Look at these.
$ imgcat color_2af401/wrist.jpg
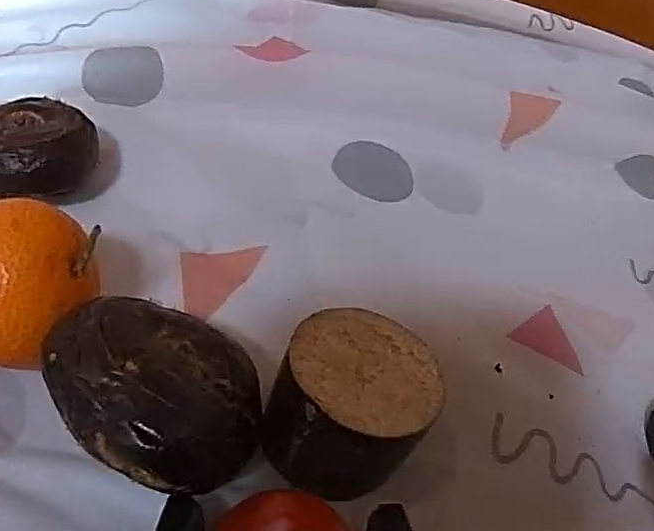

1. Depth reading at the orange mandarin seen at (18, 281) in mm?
The camera is separated from the orange mandarin seen at (18, 281) by 114 mm.
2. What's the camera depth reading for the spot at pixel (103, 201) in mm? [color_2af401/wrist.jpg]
The distance from the camera to the spot at pixel (103, 201) is 183 mm.
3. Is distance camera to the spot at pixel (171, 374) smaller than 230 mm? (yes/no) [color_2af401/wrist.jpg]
yes
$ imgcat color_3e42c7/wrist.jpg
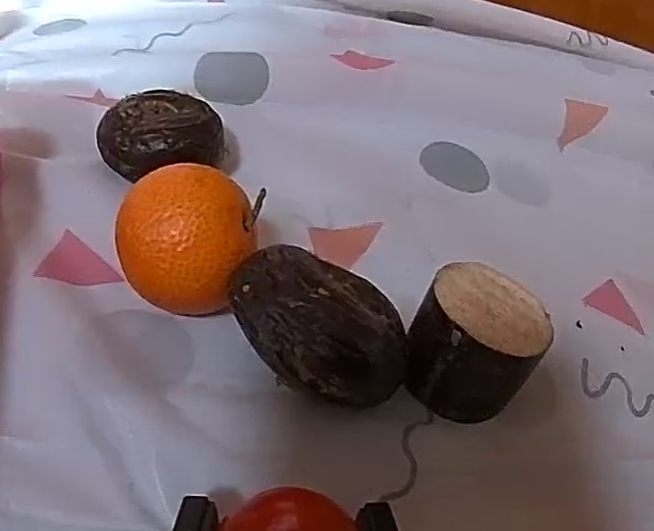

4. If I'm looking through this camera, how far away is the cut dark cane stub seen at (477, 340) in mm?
The range from the camera to the cut dark cane stub seen at (477, 340) is 141 mm.
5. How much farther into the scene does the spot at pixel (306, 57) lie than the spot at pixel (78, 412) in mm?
The spot at pixel (306, 57) sits deeper in the scene than the spot at pixel (78, 412), by 125 mm.
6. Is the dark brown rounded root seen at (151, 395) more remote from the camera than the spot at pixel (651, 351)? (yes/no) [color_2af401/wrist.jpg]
no
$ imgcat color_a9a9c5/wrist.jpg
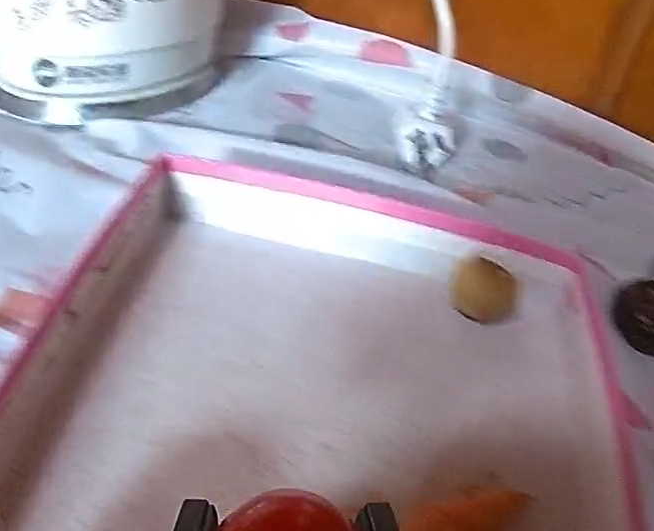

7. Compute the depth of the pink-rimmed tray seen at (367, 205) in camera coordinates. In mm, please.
Measured from the camera, the pink-rimmed tray seen at (367, 205) is 258 mm away.
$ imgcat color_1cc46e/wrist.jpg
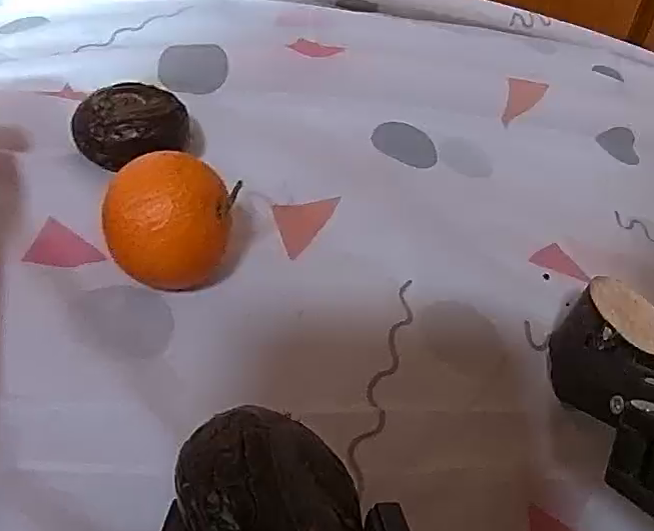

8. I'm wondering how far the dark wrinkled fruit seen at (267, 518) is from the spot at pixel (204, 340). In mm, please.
The segment joining the spot at pixel (204, 340) and the dark wrinkled fruit seen at (267, 518) has a length of 76 mm.
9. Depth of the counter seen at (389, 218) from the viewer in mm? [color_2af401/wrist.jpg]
The counter seen at (389, 218) is at a depth of 208 mm.
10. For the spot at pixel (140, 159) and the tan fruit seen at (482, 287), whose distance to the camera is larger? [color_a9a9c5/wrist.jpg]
Comparing the tan fruit seen at (482, 287) and the spot at pixel (140, 159), the more distant object is the spot at pixel (140, 159).
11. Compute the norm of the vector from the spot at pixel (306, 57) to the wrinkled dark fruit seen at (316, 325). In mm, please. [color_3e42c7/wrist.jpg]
The segment joining the spot at pixel (306, 57) and the wrinkled dark fruit seen at (316, 325) has a length of 162 mm.
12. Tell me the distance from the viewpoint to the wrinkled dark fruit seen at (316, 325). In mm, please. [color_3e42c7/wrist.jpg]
The camera is separated from the wrinkled dark fruit seen at (316, 325) by 128 mm.
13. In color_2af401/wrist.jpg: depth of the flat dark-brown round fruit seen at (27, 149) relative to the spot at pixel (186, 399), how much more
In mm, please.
The depth offset of the flat dark-brown round fruit seen at (27, 149) relative to the spot at pixel (186, 399) is 58 mm.
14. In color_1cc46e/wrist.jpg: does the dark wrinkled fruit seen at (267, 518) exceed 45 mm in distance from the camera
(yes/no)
yes
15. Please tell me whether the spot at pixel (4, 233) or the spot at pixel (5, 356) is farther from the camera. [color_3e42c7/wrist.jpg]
From the camera's viewpoint, the farther of the spot at pixel (4, 233) and the spot at pixel (5, 356) is the spot at pixel (4, 233).
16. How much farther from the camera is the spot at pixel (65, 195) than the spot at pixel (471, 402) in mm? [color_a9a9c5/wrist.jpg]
Seen from the camera, the spot at pixel (65, 195) lies further off than the spot at pixel (471, 402) by about 50 mm.
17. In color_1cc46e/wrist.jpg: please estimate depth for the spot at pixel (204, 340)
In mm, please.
The spot at pixel (204, 340) sits 164 mm from the camera.
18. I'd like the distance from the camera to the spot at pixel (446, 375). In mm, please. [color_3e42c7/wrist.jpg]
From where the picture was taken, the spot at pixel (446, 375) is about 148 mm away.
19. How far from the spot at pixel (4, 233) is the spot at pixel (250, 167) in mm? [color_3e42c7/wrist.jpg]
A string stretched from the spot at pixel (250, 167) to the spot at pixel (4, 233) would measure 92 mm.
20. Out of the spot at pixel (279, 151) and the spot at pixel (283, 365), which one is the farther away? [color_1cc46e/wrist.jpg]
Of the spot at pixel (279, 151) and the spot at pixel (283, 365), the one farther from the camera is the spot at pixel (279, 151).
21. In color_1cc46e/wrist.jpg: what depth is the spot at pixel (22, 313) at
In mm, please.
The spot at pixel (22, 313) appears at a camera distance of 154 mm.
